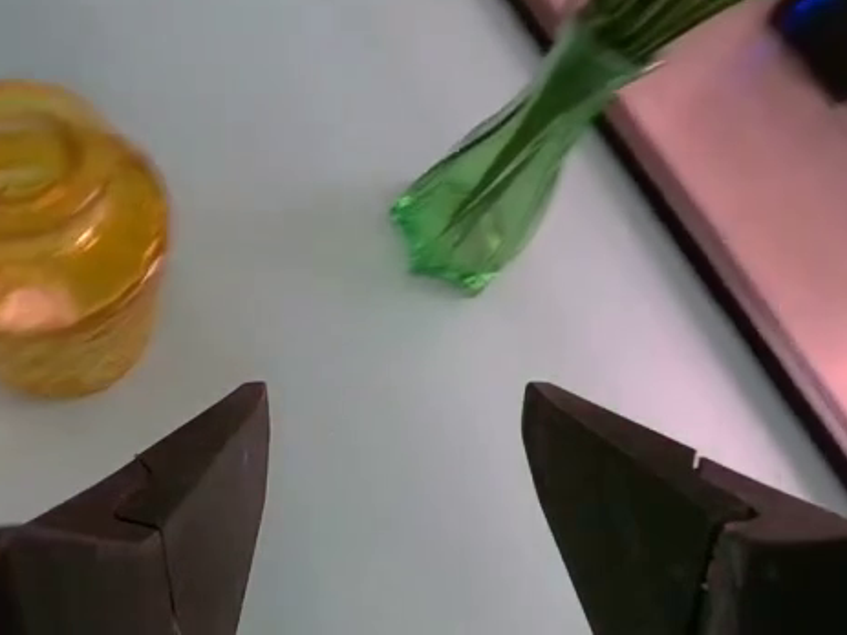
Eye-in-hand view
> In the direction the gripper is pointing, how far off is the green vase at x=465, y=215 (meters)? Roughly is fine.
roughly 0.14 m
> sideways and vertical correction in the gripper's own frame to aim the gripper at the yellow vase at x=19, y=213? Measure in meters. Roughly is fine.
0.09 m to the left; 0.03 m up
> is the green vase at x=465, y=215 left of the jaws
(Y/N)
N
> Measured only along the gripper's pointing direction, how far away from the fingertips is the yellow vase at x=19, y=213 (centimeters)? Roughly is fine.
roughly 4 cm
